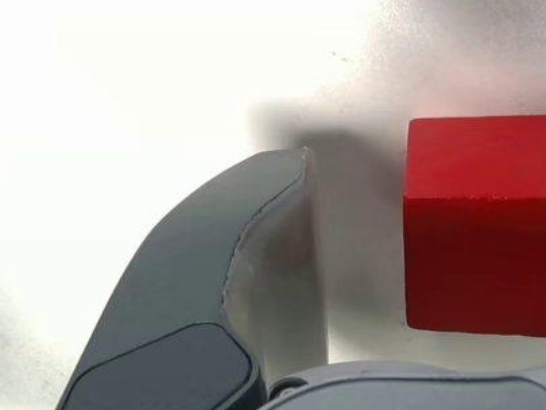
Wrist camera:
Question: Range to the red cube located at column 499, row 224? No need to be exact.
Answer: 4 inches

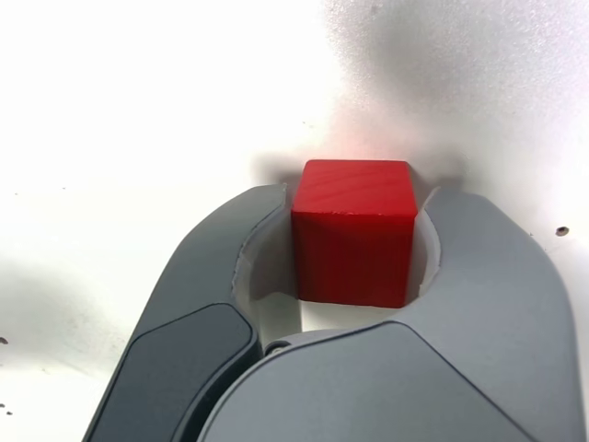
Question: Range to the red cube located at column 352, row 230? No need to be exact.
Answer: 4 inches

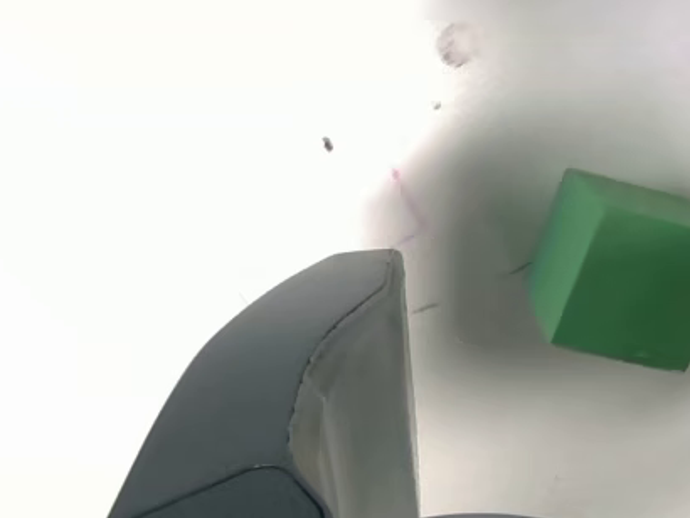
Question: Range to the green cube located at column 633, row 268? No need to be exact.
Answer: 6 inches

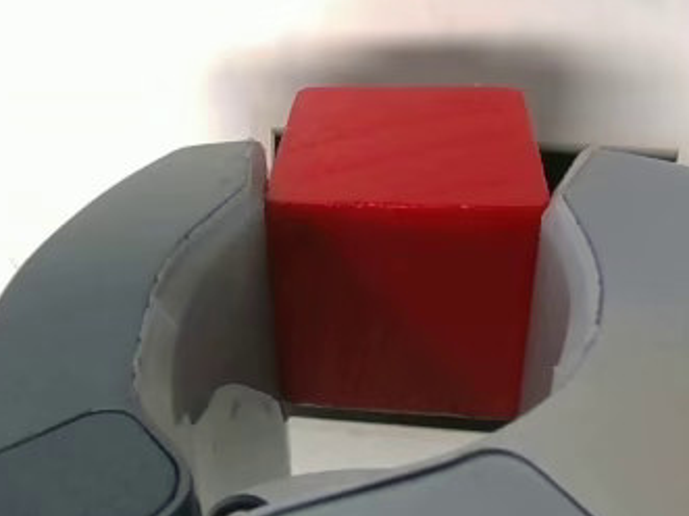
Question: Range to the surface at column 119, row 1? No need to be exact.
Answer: 7 inches

